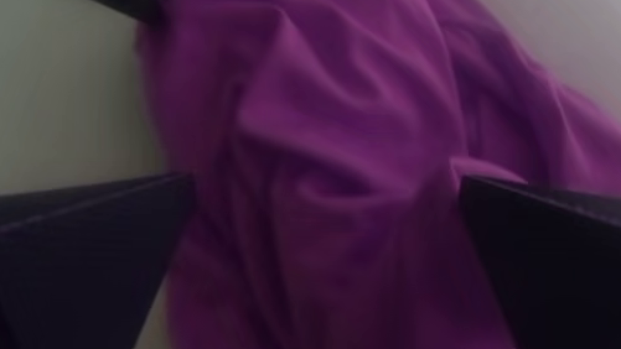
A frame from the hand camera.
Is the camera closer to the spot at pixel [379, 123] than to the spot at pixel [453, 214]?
No.
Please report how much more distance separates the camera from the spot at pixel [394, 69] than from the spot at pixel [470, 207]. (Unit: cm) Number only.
7.0
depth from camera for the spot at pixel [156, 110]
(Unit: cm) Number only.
17.5
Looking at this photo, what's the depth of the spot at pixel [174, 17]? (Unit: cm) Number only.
16.7
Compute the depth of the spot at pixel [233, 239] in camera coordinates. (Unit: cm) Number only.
17.7
